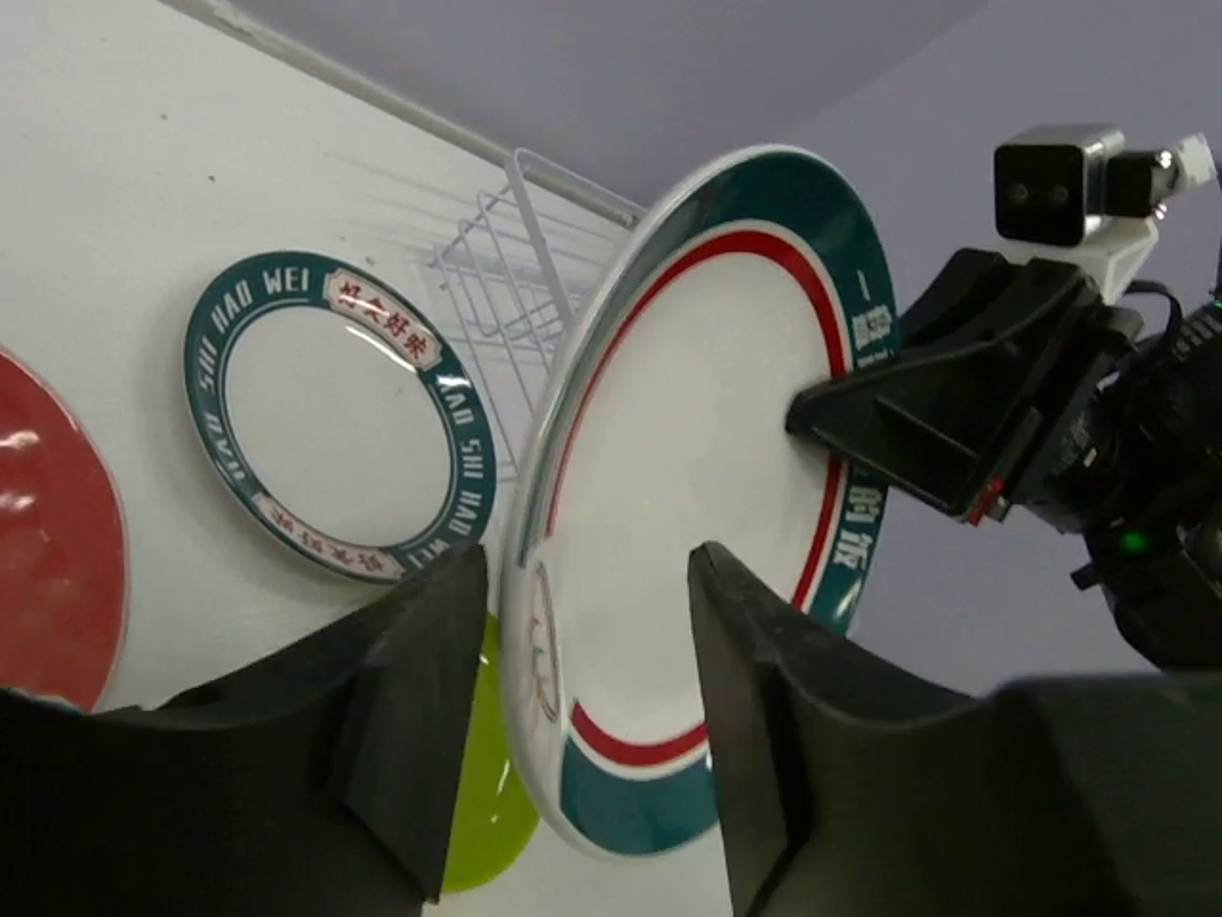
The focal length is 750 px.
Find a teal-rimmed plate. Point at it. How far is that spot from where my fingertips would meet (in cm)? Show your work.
Where the fingertips would meet: pixel (587, 551), depth ≈ 14.9 cm
Teal-rimmed plate: pixel (749, 295), depth ≈ 21.8 cm
Forward = object depth - fingertip depth = 21.8 - 14.9 = 6.9 cm
Right of the fingertips ≈ 4.5 cm
Down from the fingertips ≈ -6.7 cm
Distance = √(forward² + right² + down²) = √(6.9² + 4.5² + (-6.7)²) = 10.6 cm
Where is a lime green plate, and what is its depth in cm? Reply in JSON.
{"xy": [493, 812], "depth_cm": 40.0}
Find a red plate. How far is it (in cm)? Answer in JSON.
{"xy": [62, 516], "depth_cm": 27.7}
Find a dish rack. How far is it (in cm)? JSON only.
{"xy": [516, 276], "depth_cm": 64.8}
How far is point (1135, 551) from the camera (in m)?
0.33
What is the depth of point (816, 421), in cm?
25.3
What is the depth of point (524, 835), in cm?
40.4
